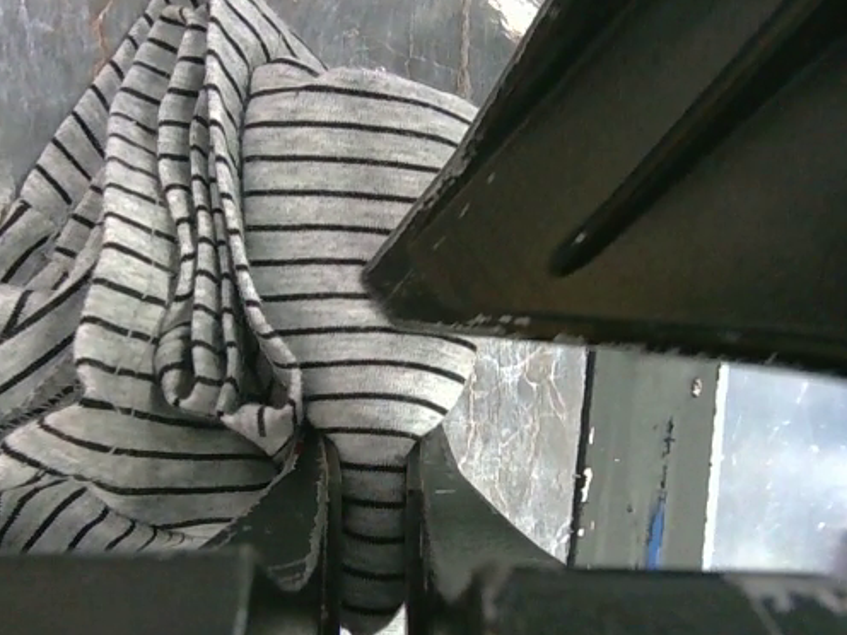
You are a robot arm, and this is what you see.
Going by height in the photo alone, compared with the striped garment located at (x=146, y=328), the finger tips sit lower.
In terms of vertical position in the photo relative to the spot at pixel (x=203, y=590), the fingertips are further up.
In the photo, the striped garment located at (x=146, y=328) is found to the left of the gripper.
